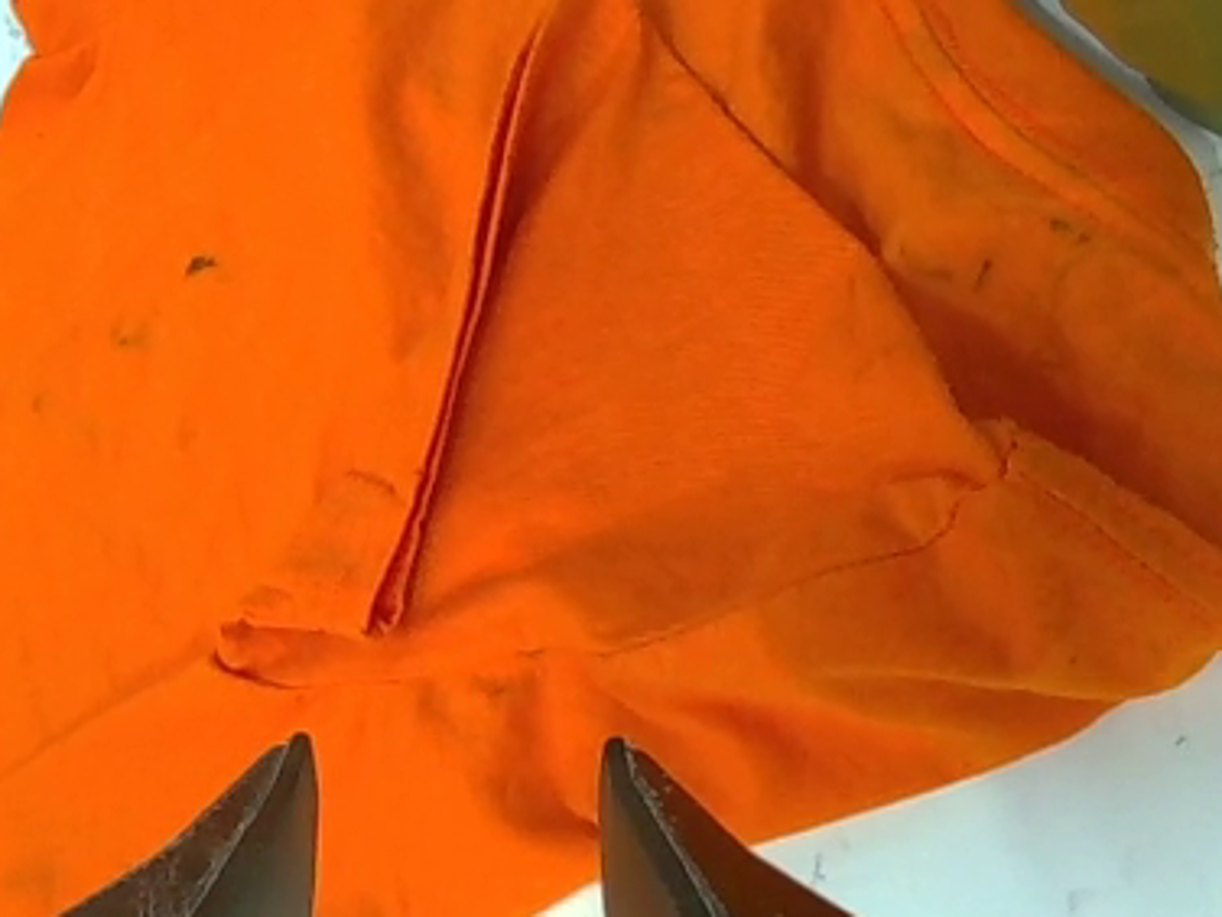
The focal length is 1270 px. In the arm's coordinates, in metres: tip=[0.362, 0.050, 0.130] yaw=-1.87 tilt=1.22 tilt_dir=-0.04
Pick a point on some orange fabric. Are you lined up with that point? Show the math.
Orange fabric: at (531, 291)
Spot straight below the gripper: (790, 840)
Error right in the picture ≈ -0.049 m
Error up in the picture ≈ 0.125 m
Picture right, in the arm's axes = (cos(yaw), sin(yaw)) = (cos(-1.87), sin(-1.87)) = (-0.295, -0.956)
Picture up, in the arm's axes = (-sin(yaw), cos(yaw)) = (0.956, -0.295)
Move = error right × picture right + error up × picture up = -0.049 × (-0.295, -0.956) + 0.125 × (0.956, -0.295) = (0.134, 0.010) m
Goal = tip + move = (0.362, 0.050) + (0.134, 0.010) = (0.496, 0.060) m
Distance to move = √(0.134² + 0.010²) = 0.134 m
Lined up (within 0.02 m)? 0.134 ≥ 0.02, so no
